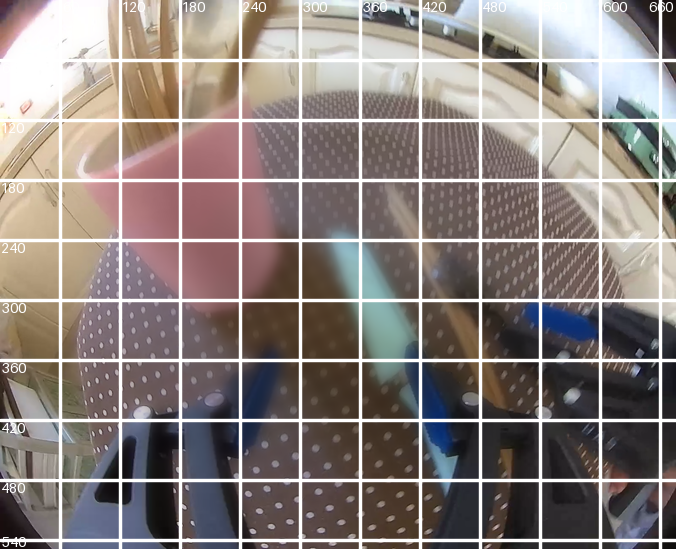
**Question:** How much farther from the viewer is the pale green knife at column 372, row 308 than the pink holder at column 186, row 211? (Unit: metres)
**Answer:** 0.075

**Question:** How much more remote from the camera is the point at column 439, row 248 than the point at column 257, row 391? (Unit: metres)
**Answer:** 0.101

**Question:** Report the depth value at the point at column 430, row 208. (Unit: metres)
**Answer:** 0.204

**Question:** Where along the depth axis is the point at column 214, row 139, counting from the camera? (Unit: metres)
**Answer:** 0.071

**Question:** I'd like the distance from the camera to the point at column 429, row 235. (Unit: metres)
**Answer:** 0.189

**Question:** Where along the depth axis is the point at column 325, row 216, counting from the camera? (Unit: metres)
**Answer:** 0.191

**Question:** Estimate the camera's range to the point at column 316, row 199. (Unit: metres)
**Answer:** 0.199

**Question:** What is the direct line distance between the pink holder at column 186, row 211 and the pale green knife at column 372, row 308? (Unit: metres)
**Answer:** 0.116

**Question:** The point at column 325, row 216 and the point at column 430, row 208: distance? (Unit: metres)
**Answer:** 0.089

